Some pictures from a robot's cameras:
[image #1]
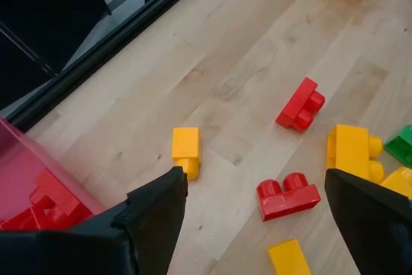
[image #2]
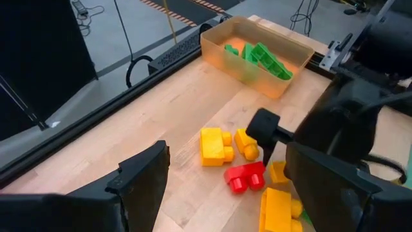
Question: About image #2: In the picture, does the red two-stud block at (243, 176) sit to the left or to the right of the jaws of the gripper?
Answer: right

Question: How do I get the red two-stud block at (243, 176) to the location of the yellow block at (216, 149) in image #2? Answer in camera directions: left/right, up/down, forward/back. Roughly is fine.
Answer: 4 centimeters to the left, 4 centimeters up, 2 centimeters forward

